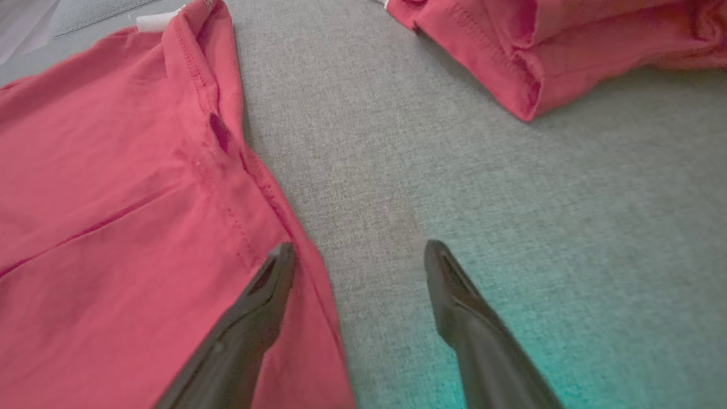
**If I'm looking through this camera, how far away is the point at 16,10?
A: 178 cm
B: 83 cm**
A

**What's the depth to the point at 646,187?
A: 11 cm
B: 5 cm
C: 3 cm**
A

**Which of the point at 610,3 and the point at 467,25 is at the greater distance from the camera?
A: the point at 610,3
B: the point at 467,25**
B

**Which one's further back, the point at 10,22 or the point at 347,13?
A: the point at 10,22
B: the point at 347,13**
A

**Depth reading at the point at 17,141?
A: 16 cm
B: 63 cm
C: 125 cm
D: 32 cm**
A

